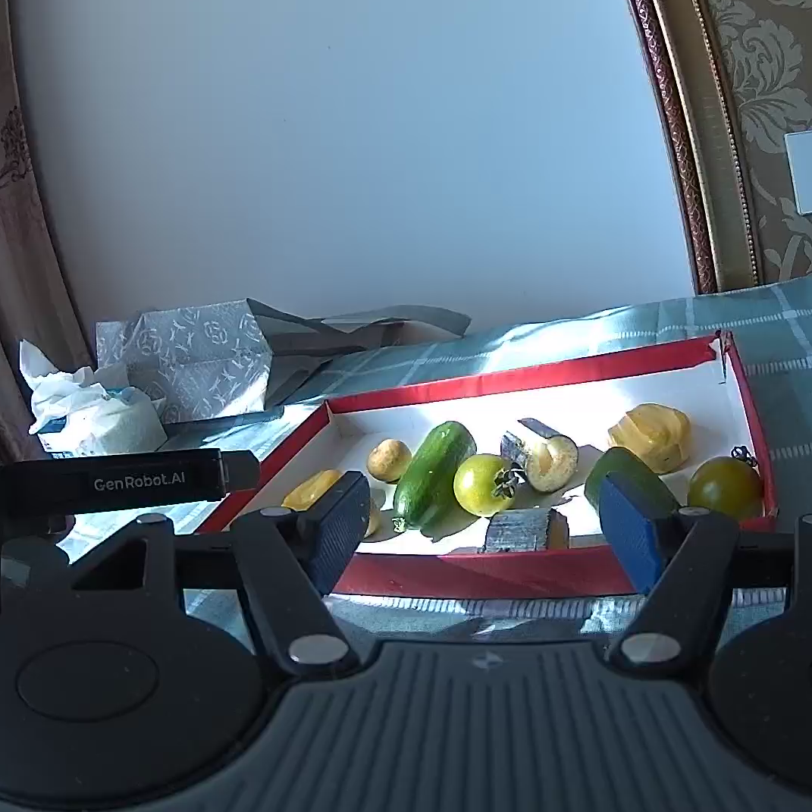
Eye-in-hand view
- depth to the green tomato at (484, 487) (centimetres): 29.2
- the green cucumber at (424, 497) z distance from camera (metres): 0.305
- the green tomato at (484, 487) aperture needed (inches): 1.3
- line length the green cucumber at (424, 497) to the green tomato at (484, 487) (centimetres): 3.6
